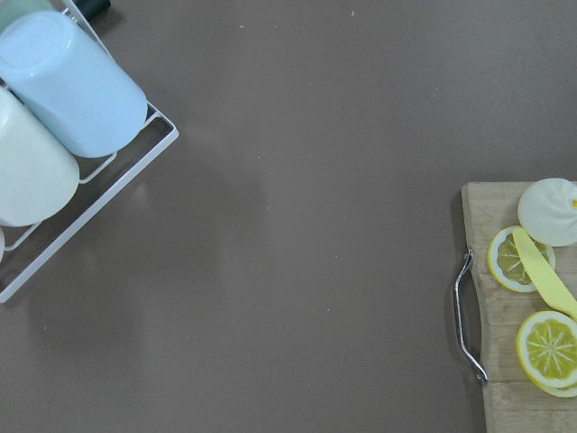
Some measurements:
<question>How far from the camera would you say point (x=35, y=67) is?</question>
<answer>24.3 cm</answer>
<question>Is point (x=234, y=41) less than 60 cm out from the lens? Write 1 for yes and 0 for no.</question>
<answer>1</answer>
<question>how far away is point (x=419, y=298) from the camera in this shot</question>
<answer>36.9 cm</answer>
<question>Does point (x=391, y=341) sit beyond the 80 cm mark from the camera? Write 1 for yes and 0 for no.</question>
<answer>0</answer>
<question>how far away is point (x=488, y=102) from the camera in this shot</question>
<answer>41.8 cm</answer>
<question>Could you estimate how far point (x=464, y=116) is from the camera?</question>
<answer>41.4 cm</answer>
